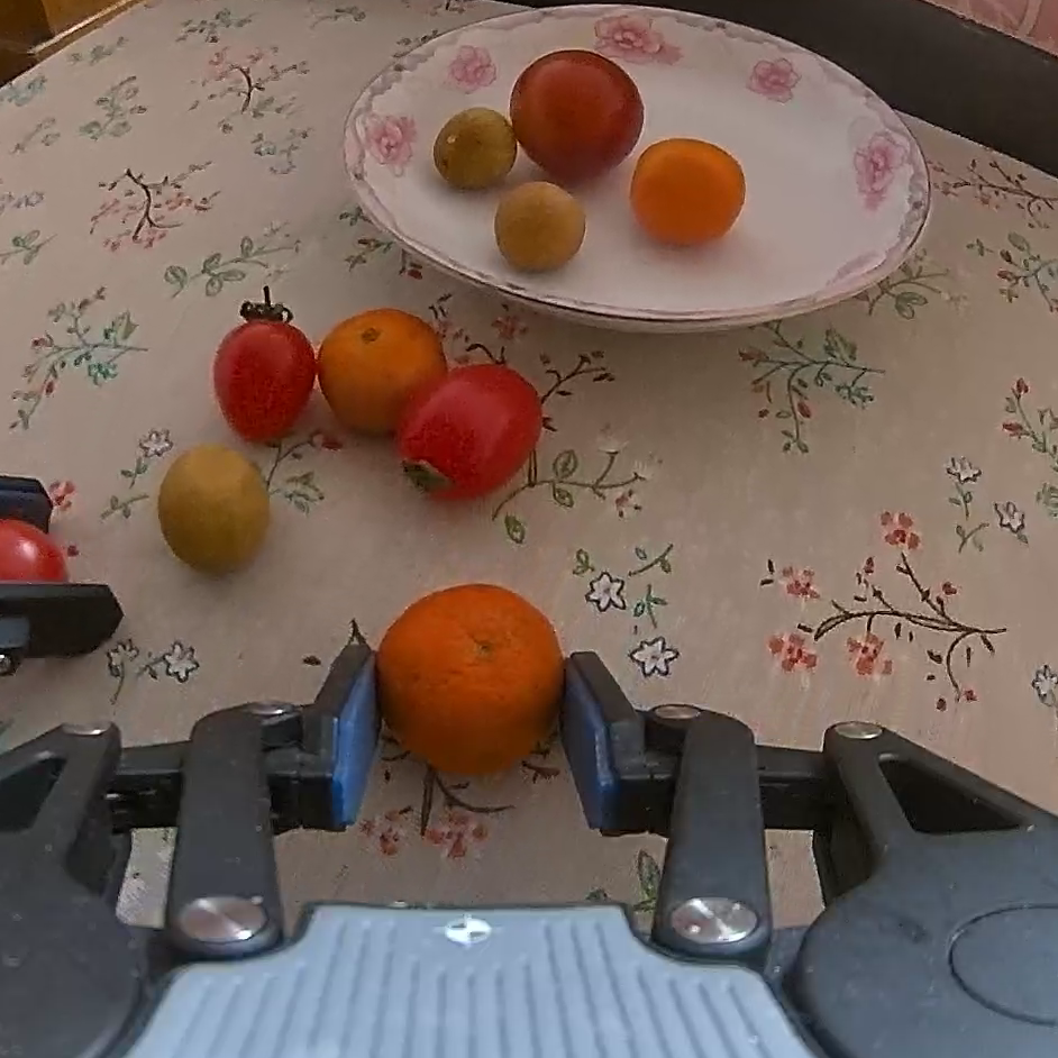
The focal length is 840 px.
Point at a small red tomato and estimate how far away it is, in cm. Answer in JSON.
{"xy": [467, 434], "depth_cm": 18.2}
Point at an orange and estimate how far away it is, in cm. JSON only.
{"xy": [473, 662], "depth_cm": 13.2}
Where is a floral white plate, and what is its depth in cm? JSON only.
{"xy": [836, 171], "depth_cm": 24.4}
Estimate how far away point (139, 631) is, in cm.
18.1
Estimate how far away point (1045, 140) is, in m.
0.256
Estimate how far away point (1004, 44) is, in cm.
24.1
